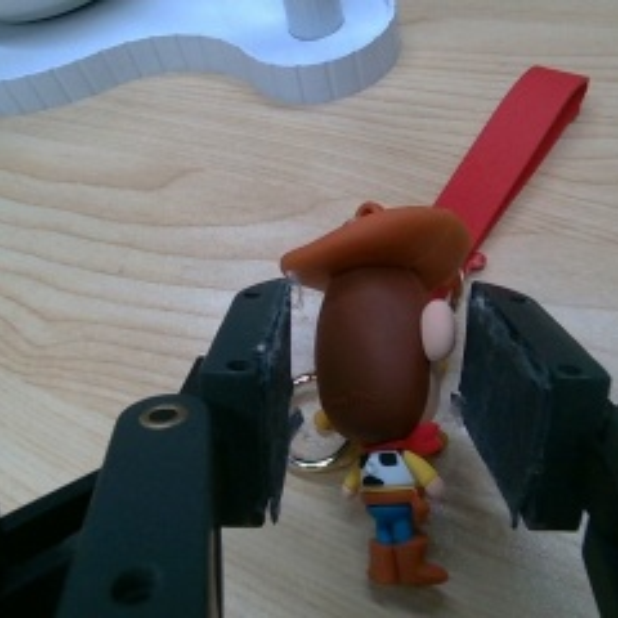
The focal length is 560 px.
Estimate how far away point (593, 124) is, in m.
0.169
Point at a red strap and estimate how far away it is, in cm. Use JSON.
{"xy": [542, 104], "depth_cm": 15.6}
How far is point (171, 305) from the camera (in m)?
0.157
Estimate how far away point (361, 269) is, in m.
0.096
